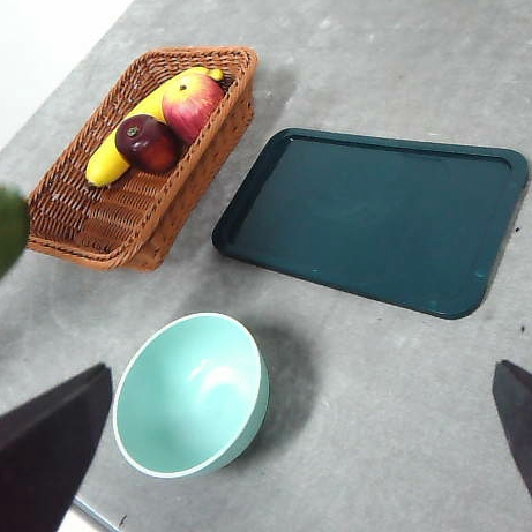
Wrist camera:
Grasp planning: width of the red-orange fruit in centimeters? about 6.8 cm
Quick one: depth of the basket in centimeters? about 59.8 cm
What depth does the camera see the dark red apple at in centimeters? about 54.8 cm
